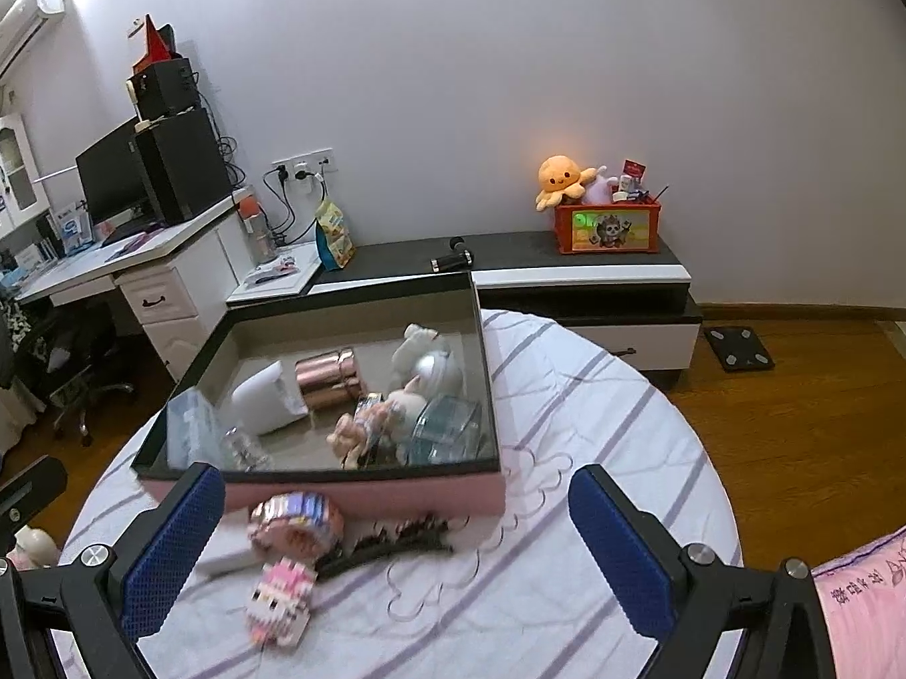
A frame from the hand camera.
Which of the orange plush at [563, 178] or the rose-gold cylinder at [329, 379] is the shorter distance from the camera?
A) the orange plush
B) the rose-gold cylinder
B
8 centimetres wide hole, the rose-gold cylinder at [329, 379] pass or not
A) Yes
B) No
A
